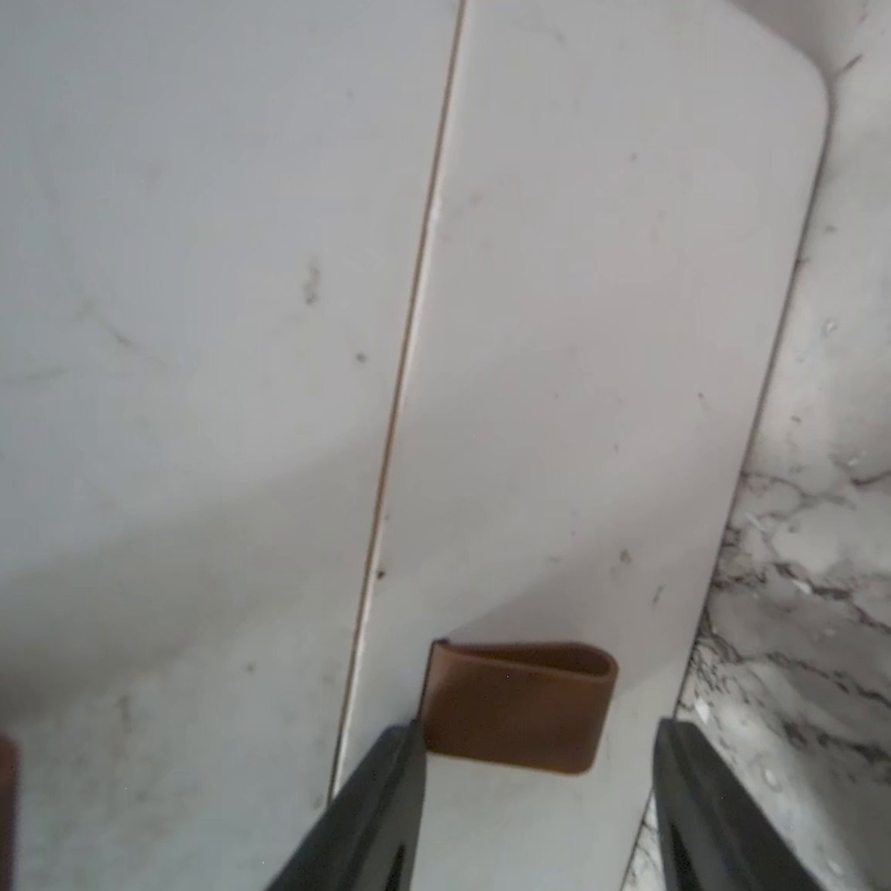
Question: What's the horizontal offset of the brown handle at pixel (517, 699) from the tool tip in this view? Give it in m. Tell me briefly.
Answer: 0.002 m to the left, more or less.

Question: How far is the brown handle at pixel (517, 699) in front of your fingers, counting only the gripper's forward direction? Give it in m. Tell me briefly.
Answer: 0.005 m from the fingertips.

